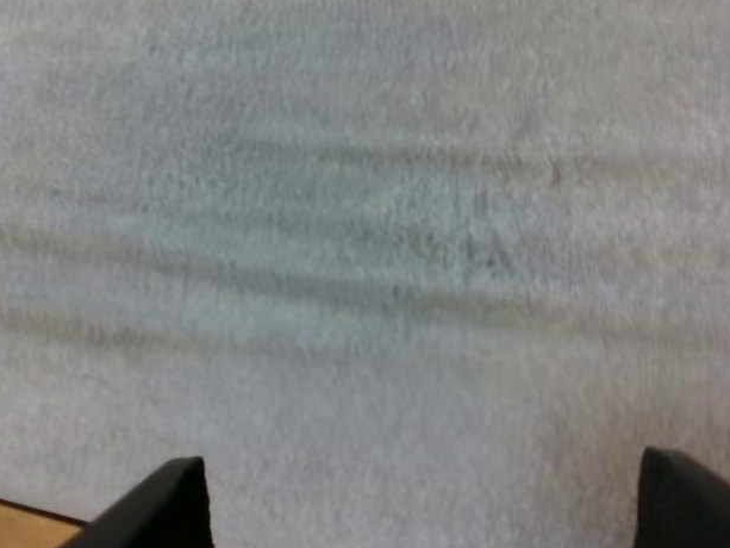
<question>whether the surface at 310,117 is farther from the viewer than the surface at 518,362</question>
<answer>Yes.</answer>
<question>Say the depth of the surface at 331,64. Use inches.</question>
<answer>12.6 inches from the camera.</answer>
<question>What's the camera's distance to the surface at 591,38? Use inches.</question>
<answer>It's roughly 11.0 inches from the lens.</answer>
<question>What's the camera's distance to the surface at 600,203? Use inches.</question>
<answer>Roughly 10.6 inches.</answer>
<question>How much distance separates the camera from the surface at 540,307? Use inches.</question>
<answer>I'd say 10.8 inches.</answer>
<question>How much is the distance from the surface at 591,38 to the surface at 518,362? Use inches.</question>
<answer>The distance is about 5.0 inches.</answer>
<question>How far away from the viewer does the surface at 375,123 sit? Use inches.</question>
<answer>12.2 inches from the camera.</answer>
